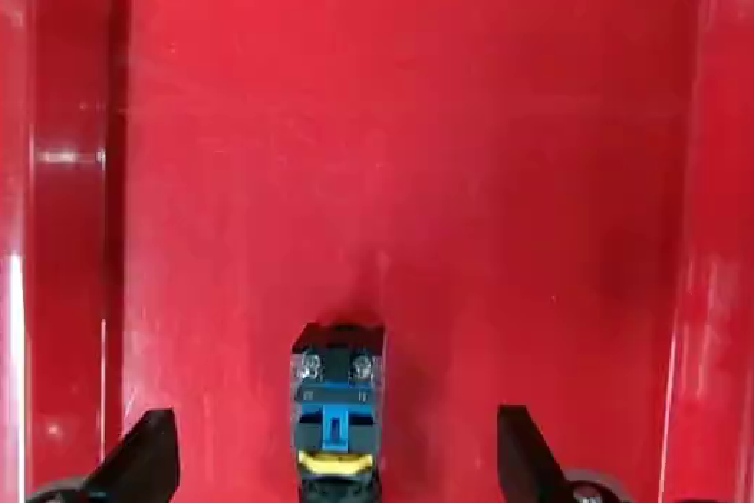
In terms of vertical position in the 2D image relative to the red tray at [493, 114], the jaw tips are further down.
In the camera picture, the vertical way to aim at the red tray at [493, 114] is up.
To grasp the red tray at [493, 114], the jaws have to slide right.
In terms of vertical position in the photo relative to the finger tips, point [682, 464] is further down.
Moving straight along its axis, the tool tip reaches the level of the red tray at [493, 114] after 55 millimetres.
